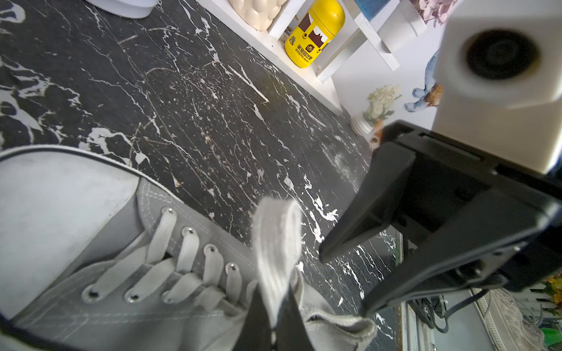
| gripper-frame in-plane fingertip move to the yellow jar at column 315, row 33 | 7.9 centimeters to the right and 14.0 centimeters up. |
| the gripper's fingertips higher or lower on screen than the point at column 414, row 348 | Higher. |
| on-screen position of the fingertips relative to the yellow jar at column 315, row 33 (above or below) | Below. |
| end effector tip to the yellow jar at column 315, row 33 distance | 42.6 centimeters. |
